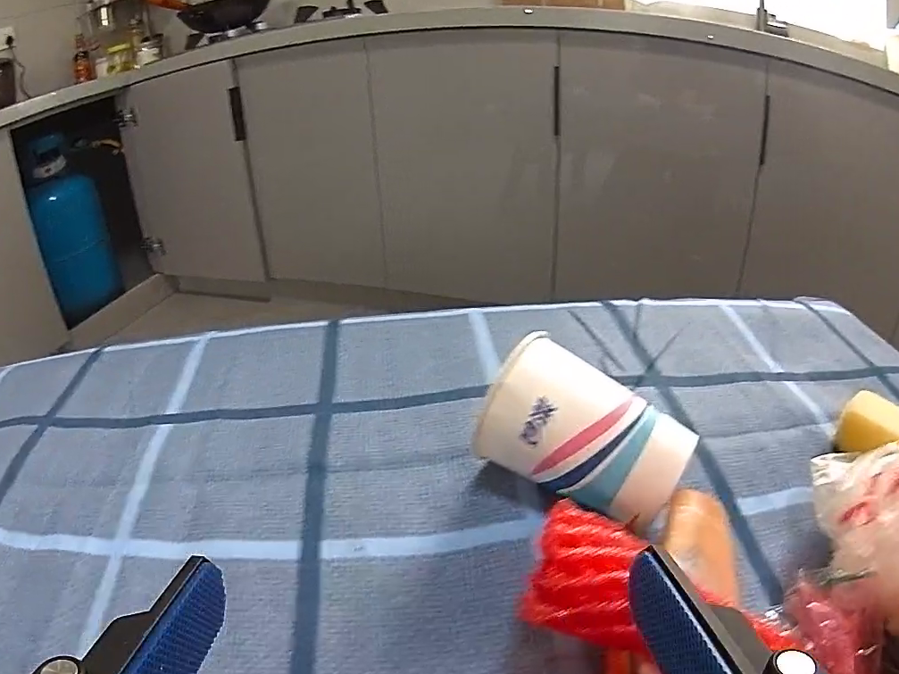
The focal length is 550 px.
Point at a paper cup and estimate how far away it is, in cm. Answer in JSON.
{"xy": [559, 423], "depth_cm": 22.0}
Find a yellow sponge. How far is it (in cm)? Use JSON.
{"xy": [871, 420], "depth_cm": 21.4}
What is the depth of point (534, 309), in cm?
40.2
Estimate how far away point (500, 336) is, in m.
0.38
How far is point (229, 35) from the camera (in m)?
1.25
